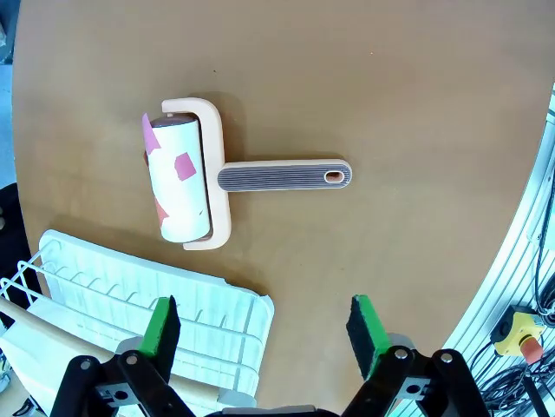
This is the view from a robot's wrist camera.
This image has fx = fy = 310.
Q: how far away is the spot at (164, 403) from the camera in this shot
I need it in centimeters. Roughly is fine.
A: 7 centimetres
Q: The spot at (78, 293) vs the spot at (323, 78): how much deeper into the scene is the first in centimeters? Roughly is fine.
A: 12 centimetres
Q: Depth to the spot at (472, 155), please. I need it in centimeters. Roughly is fine.
A: 24 centimetres
